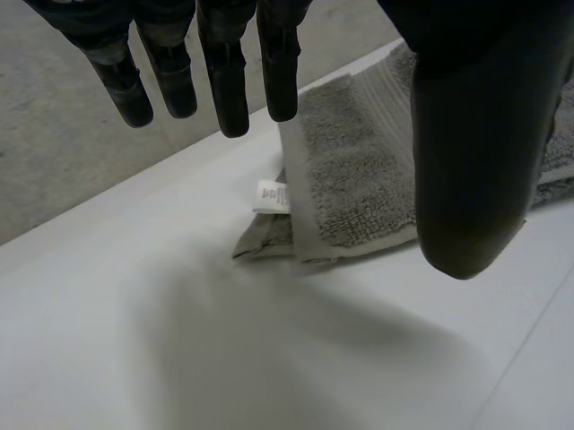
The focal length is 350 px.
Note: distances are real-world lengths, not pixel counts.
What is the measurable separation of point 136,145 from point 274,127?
0.22 metres

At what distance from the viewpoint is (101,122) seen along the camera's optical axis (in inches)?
19.98

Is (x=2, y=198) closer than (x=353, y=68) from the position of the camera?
Yes

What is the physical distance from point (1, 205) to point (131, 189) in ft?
0.55

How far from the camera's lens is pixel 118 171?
1.749 ft

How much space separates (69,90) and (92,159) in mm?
95

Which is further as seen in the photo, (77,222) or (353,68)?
(353,68)

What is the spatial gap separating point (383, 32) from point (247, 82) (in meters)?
0.39

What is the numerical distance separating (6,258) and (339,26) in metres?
0.71

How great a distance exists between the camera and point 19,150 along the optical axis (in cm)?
45.7

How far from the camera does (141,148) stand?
0.55m

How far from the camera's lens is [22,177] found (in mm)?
464

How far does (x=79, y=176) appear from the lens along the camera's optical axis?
503 millimetres

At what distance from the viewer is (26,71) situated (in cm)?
44.6

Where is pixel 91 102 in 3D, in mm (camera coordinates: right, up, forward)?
(-279, 164, 495)

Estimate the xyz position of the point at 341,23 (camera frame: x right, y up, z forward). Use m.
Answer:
(0.112, 0.409, 0.735)

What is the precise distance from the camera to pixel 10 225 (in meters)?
0.47

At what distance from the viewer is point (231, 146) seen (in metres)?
0.50

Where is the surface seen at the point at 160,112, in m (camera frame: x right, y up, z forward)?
(-0.202, 0.167, 0.553)

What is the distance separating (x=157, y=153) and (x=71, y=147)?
0.12 meters
